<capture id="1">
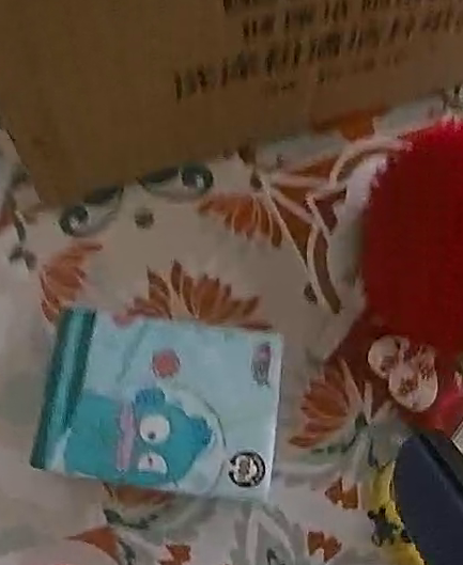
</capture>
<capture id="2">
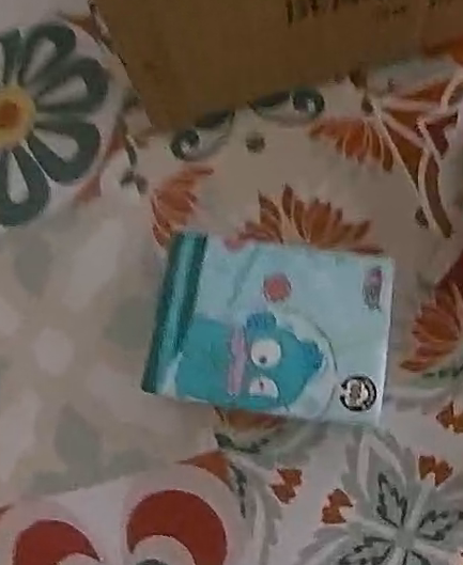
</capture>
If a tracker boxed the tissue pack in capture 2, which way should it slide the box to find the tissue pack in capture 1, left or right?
left
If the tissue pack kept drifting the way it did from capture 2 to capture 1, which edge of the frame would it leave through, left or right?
left
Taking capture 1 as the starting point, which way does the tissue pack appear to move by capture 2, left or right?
right
